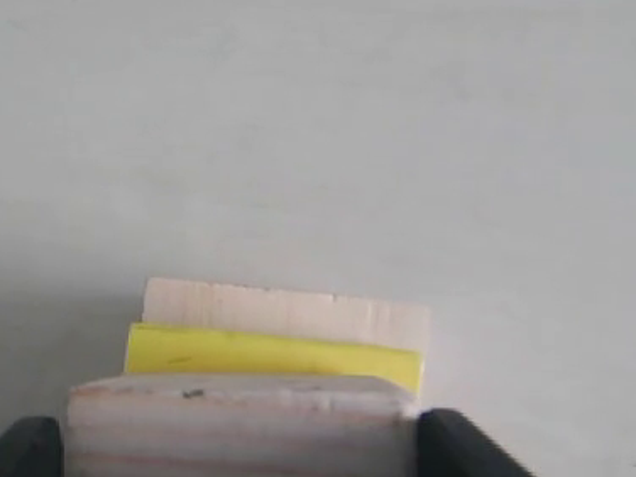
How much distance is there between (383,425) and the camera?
0.11 metres

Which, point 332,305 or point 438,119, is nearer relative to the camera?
point 332,305

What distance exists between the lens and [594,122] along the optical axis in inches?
12.44

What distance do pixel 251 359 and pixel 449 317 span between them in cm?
15.0

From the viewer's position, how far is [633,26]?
1.052 feet

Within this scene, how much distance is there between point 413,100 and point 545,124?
48 millimetres

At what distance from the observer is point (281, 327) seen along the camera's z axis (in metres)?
0.23

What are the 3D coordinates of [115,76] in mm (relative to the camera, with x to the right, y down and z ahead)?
(-80, -64, 323)

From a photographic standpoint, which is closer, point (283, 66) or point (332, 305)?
point (332, 305)

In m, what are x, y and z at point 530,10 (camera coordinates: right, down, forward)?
(0.078, -0.084, 0.322)

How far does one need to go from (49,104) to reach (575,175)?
20.1cm

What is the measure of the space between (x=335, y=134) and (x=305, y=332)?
110 millimetres

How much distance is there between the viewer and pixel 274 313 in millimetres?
231

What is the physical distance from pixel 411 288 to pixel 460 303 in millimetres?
18

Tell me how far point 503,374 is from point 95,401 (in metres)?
0.22

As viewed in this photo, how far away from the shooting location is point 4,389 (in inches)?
12.12

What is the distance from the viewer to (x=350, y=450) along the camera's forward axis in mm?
104

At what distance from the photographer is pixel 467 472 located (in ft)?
0.31

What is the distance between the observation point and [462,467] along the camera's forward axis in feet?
0.32

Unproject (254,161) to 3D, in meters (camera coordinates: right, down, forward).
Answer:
(-0.024, -0.029, 0.317)

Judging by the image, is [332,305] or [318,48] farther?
[318,48]
